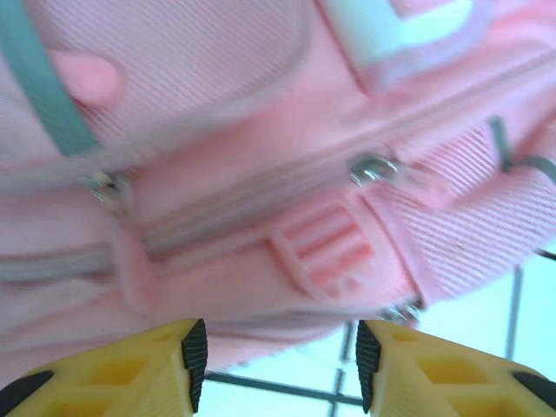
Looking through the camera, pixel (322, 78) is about 13 centimetres away.
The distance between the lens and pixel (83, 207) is 11 centimetres.
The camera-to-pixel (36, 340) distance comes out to 11 centimetres.
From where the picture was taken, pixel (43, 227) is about 11 centimetres away.
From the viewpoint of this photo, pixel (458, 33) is 13 centimetres away.
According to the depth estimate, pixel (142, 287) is 12 centimetres from the camera.
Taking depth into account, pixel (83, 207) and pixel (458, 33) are 15 centimetres apart.
